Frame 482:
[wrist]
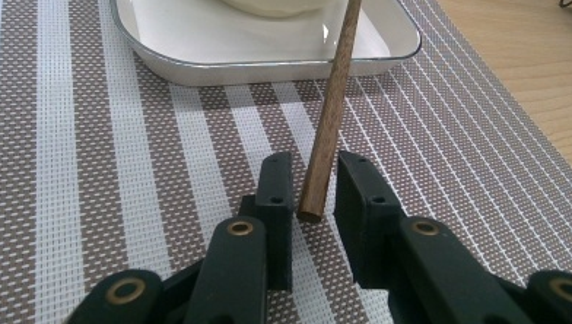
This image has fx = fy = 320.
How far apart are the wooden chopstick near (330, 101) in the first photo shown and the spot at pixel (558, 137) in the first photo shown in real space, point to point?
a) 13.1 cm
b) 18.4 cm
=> b) 18.4 cm
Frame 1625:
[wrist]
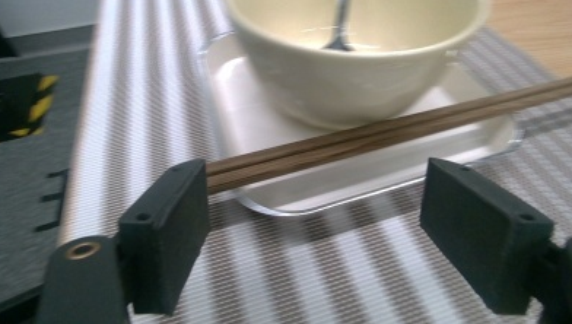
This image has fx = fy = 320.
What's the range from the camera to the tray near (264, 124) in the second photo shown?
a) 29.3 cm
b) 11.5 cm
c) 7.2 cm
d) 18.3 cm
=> d) 18.3 cm
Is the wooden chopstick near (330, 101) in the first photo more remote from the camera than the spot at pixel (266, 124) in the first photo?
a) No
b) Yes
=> a) No
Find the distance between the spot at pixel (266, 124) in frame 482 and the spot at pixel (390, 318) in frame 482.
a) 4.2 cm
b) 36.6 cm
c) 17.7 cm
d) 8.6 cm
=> d) 8.6 cm
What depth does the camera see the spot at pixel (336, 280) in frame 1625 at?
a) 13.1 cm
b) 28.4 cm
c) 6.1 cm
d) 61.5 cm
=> a) 13.1 cm
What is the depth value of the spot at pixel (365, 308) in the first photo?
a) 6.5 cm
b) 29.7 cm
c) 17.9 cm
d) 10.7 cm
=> d) 10.7 cm
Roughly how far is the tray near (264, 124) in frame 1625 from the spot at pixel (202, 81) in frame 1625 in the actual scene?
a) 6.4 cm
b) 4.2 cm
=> a) 6.4 cm
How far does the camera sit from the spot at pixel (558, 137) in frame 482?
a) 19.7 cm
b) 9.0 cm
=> a) 19.7 cm
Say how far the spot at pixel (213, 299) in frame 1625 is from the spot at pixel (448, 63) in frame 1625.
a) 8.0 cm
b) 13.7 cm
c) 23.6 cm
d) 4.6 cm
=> b) 13.7 cm
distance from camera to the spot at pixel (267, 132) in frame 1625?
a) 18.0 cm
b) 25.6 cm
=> a) 18.0 cm
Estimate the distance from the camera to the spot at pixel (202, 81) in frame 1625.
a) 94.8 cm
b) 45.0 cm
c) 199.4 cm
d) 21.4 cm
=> d) 21.4 cm
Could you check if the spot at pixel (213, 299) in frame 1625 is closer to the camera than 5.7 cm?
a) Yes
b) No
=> b) No
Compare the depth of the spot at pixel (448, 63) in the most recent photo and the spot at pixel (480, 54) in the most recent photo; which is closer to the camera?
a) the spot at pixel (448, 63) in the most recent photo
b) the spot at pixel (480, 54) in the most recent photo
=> a) the spot at pixel (448, 63) in the most recent photo
